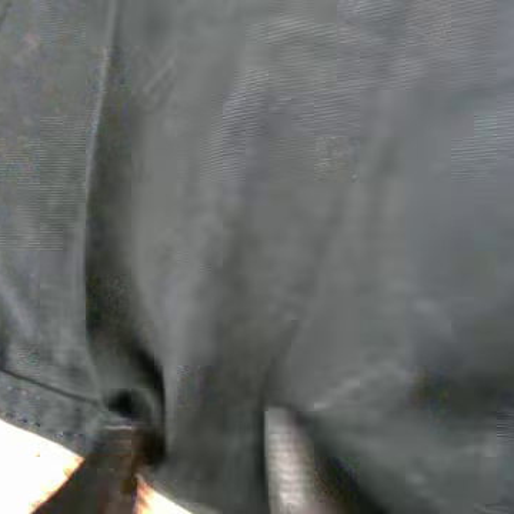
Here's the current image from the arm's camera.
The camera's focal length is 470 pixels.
Input: Along the direction of approach, how far does the dark cloth at [339, 214] lie ahead of the tips? [m] Leave out the unit.
Output: 0.028
Input: Measure how far the dark cloth at [339, 214] sits above or below the gripper's centerline in the wrist view. [m]
Output: up: 0.036
Input: is the dark cloth at [339, 214] on the gripper's right side
Return a boolean.
Output: True
